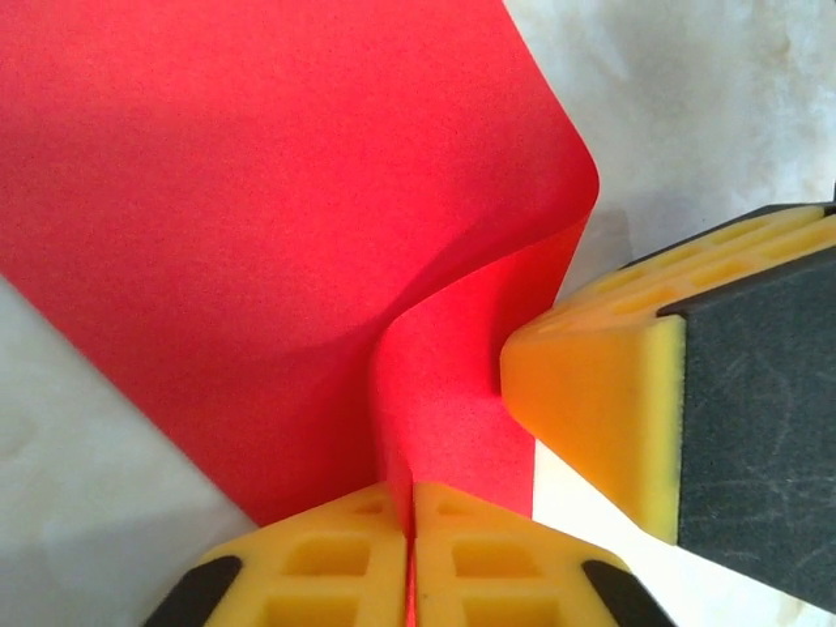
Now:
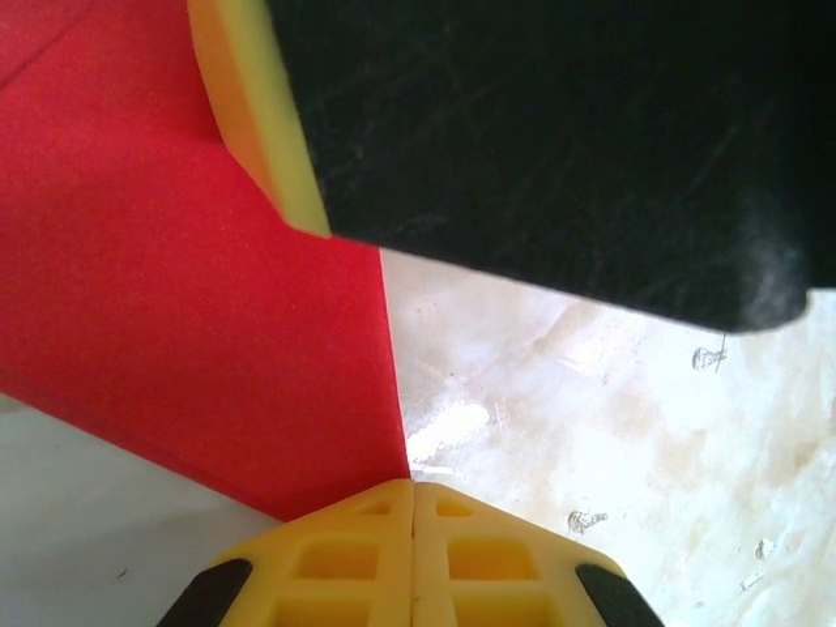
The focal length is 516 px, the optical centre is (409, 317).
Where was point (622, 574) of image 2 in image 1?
on the gripper
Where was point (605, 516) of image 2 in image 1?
out of view
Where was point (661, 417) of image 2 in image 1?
[704, 581]
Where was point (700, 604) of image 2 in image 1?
out of view
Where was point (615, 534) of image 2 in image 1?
out of view
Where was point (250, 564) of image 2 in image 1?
on the gripper
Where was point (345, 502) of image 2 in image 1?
on the gripper
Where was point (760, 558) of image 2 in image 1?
out of view
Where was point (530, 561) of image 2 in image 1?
on the gripper
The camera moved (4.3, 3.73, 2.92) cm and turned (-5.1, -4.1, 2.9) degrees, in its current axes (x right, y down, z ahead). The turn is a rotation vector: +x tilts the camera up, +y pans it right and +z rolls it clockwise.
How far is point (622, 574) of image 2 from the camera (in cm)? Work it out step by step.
Same point in image 1: it moves with the camera, so can't triangulate
Depth ≈ 6.2 cm
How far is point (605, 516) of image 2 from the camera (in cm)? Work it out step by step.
Same point in image 1: out of view, so can't triangulate
Depth ≈ 12.0 cm
